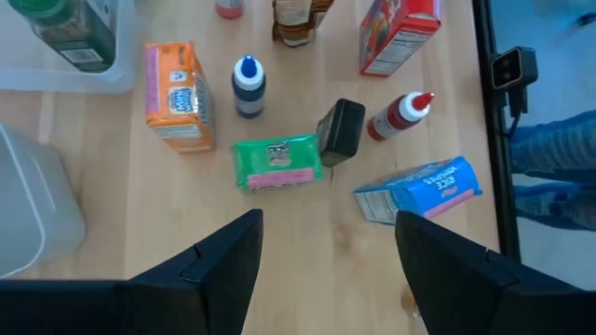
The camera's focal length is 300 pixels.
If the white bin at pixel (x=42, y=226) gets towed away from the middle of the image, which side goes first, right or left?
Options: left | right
left
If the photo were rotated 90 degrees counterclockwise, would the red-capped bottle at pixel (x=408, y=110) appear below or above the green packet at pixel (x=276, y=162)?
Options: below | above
above
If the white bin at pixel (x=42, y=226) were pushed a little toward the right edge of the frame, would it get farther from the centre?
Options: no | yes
no
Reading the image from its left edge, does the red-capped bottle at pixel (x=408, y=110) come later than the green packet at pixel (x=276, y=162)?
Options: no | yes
yes
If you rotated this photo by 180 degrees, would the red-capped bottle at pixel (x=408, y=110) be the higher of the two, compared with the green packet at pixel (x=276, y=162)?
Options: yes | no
no
